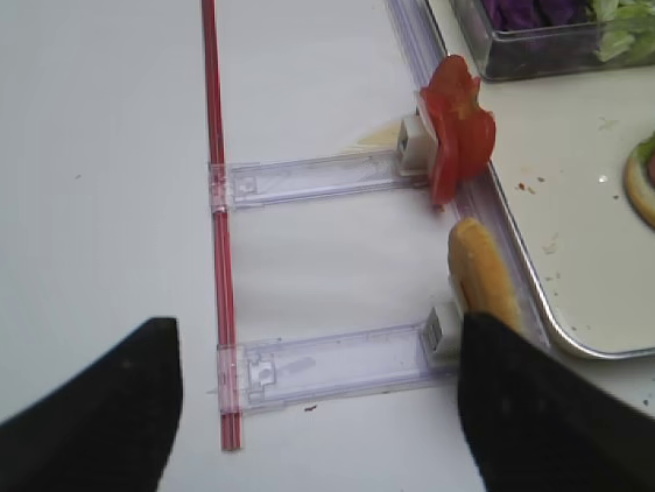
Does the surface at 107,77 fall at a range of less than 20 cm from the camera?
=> No.
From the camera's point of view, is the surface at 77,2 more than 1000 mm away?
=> No.
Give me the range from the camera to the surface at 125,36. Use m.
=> Approximately 0.445 m.
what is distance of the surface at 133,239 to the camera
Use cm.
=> Approximately 35.7 cm.
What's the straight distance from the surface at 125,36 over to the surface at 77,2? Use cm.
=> Approximately 6.2 cm.
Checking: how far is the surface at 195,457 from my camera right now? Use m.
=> Approximately 0.296 m.
